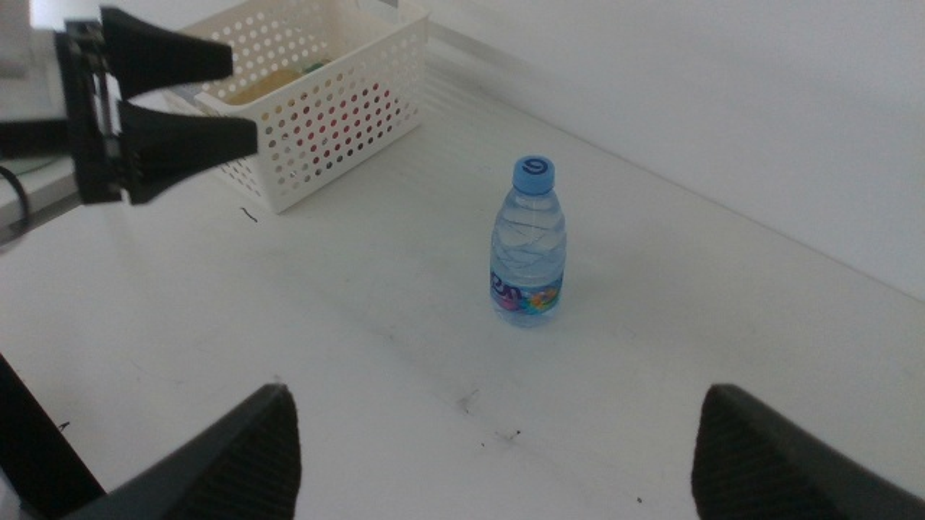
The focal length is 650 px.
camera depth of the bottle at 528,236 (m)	0.518
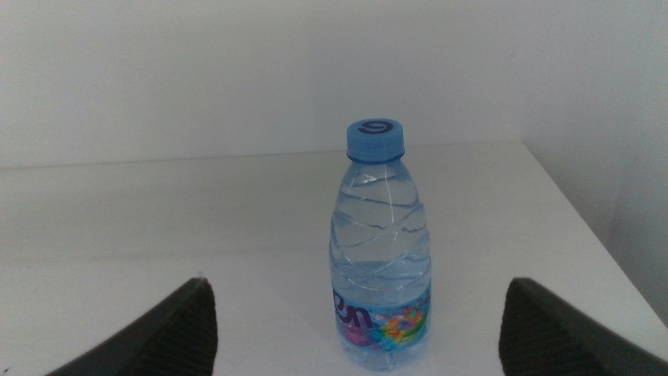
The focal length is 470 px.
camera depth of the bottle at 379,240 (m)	0.268
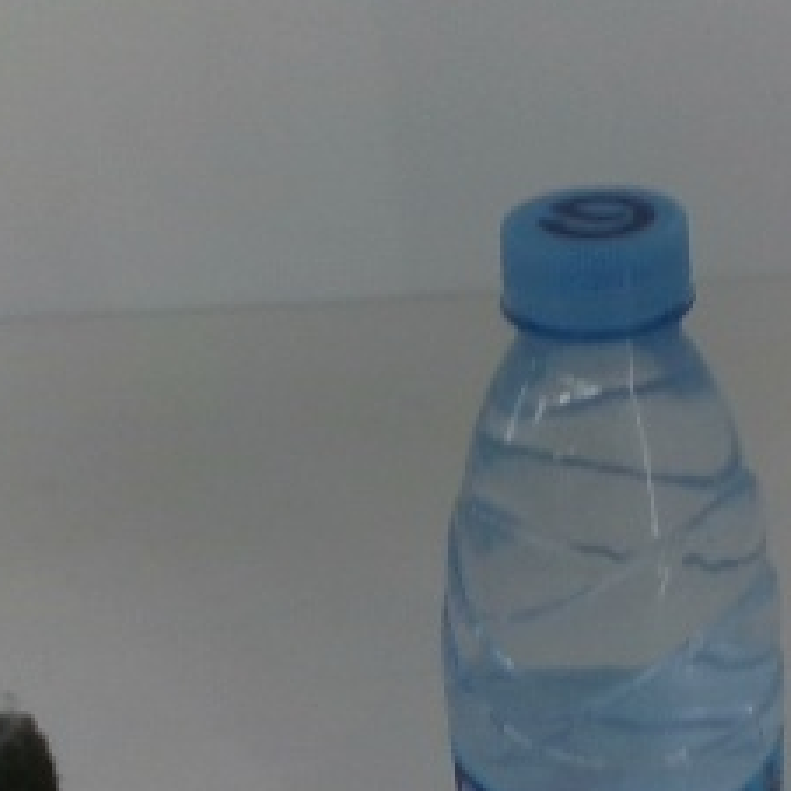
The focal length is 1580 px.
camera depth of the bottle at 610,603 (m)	0.268
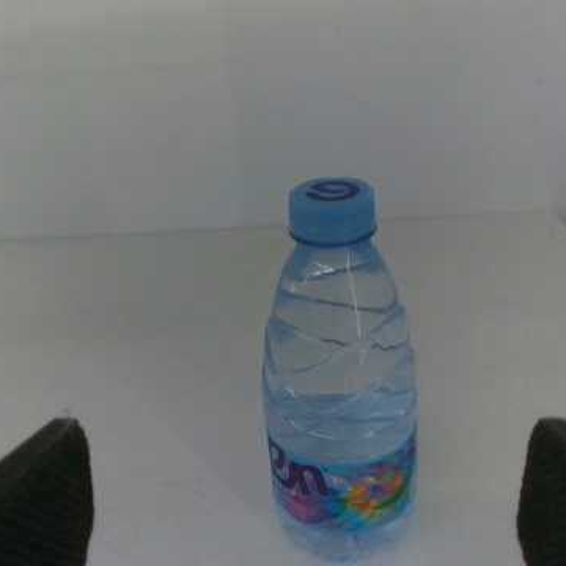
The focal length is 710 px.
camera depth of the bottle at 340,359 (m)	0.265
